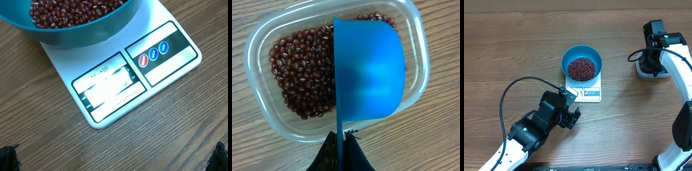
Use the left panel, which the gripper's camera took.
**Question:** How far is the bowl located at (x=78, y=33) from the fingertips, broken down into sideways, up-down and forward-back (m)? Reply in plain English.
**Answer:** Looks like 0.031 m to the left, 0.039 m up and 0.096 m forward.

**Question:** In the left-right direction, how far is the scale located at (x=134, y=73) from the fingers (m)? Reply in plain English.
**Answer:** Best guess: 0.020 m to the right.

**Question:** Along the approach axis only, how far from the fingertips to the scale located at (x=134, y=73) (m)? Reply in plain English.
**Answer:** Looks like 0.142 m.

